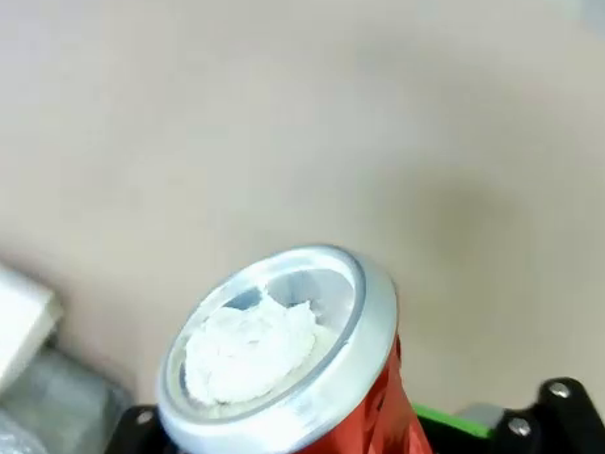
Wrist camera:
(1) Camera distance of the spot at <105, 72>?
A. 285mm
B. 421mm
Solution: A.
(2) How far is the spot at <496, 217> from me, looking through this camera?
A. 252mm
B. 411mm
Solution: A.
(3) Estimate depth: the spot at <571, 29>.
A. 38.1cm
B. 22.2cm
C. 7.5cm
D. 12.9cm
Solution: B.
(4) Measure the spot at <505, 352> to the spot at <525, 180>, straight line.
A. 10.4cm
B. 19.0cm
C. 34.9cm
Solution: A.
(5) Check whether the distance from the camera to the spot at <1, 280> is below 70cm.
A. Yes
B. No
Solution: A.
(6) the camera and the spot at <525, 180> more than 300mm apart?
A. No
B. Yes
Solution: A.
